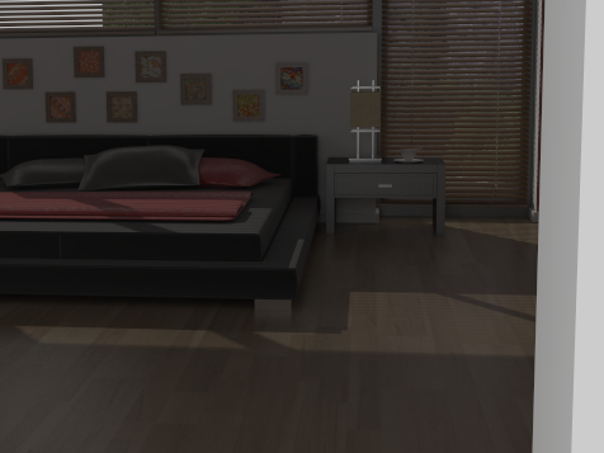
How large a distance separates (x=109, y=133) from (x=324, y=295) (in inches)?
104

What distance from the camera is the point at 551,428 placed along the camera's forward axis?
3.33ft

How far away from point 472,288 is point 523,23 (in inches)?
103

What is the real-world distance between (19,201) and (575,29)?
503cm

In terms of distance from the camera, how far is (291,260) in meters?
5.01

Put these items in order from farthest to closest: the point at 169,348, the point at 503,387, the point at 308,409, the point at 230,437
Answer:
the point at 169,348 > the point at 503,387 > the point at 308,409 > the point at 230,437

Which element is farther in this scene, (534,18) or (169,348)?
(534,18)

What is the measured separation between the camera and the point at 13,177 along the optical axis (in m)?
6.54

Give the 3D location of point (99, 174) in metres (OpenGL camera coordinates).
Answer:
(-1.18, 0.30, -6.47)

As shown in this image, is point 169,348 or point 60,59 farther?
point 60,59

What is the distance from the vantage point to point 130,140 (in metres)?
7.08

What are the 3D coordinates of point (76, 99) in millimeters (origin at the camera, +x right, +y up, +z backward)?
(-1470, 830, -7240)

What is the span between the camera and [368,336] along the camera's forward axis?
14.6 feet

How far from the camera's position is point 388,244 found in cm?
650

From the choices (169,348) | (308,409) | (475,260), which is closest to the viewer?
(308,409)

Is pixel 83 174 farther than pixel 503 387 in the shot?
Yes

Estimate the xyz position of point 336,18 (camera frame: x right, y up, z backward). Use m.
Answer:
(0.22, 1.35, -7.35)

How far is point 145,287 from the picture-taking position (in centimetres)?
488

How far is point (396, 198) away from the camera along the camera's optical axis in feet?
24.7

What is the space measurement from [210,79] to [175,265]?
2.53 m

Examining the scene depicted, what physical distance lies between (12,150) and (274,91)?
5.69 feet

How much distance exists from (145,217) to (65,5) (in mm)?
2751

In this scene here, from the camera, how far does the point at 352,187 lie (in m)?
6.79
